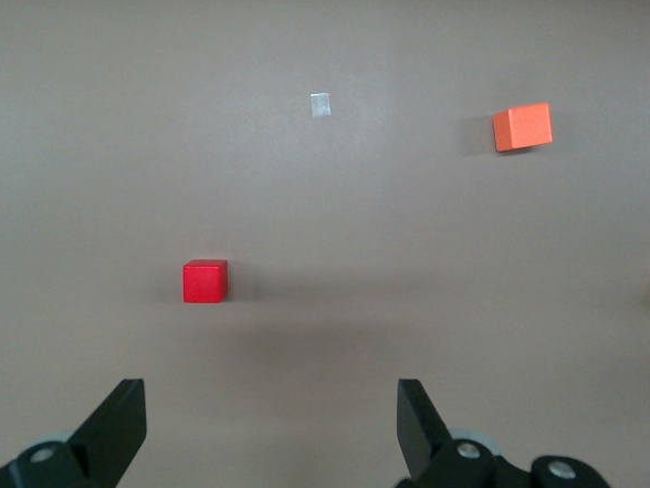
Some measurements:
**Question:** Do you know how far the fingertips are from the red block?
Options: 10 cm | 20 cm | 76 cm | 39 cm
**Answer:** 39 cm

